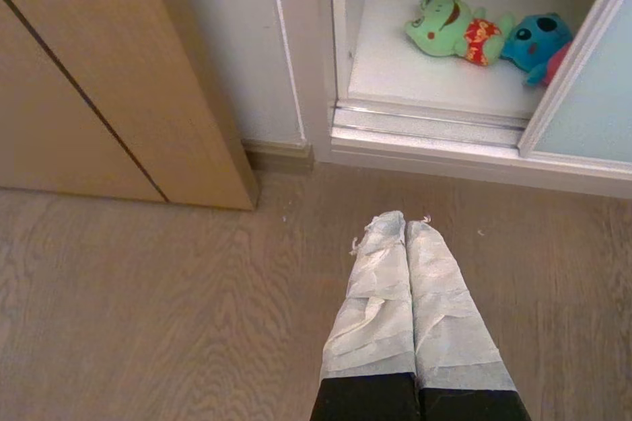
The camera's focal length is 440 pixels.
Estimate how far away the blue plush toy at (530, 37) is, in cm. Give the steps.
True span ~ 9.1 cm
Edge pixels: (518, 25), (551, 58)
Span in the image = sqrt((551 - 518)**2 + (58 - 25)**2) = 47 px
Distance = focal length * true span / span in the image = 440 * 9.1 / 47 = 85.2 cm
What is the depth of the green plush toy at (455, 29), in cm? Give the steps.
True span ~ 18.0 cm
Edge pixels: (412, 21), (504, 39)
Span in the image = sqrt((504 - 412)**2 + (39 - 21)**2) = 94 px
Distance = focal length * true span / span in the image = 440 * 18.0 / 94 = 84.3 cm
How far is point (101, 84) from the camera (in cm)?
51.8
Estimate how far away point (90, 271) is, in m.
0.782
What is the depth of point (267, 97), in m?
0.703
